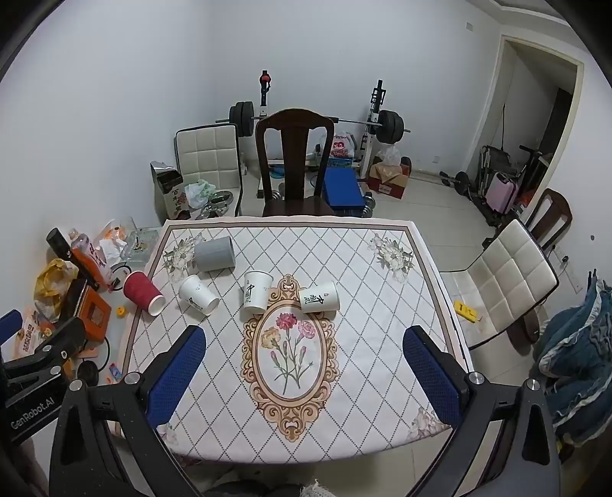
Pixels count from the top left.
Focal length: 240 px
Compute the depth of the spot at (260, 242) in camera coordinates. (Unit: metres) 0.712 metres, roughly.
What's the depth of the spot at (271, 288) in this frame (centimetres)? 56.7 centimetres from the camera.
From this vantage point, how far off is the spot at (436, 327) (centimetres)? Roughly 55.2 centimetres.
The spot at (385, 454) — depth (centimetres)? Close to 37.6 centimetres.
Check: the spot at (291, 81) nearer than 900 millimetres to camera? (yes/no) no
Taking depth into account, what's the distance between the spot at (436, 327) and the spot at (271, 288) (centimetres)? It's about 45.6 centimetres.
